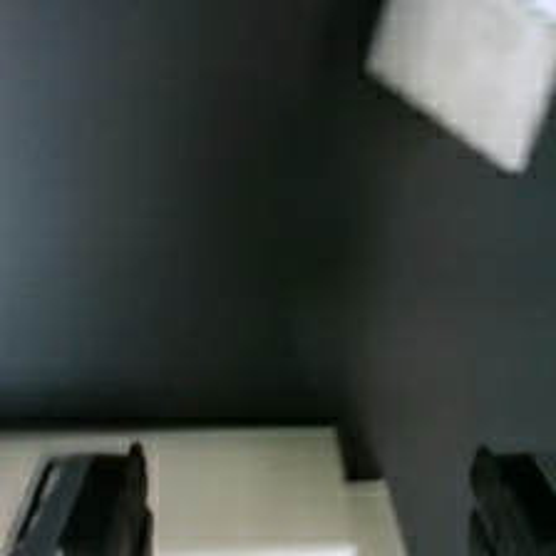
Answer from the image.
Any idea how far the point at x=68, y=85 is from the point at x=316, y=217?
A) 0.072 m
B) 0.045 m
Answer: A)
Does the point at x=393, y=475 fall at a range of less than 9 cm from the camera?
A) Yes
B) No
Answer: B)
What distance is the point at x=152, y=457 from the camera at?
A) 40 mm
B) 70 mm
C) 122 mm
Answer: C)
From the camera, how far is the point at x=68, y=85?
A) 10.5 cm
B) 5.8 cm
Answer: A)
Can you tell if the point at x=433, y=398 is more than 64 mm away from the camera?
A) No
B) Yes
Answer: B)
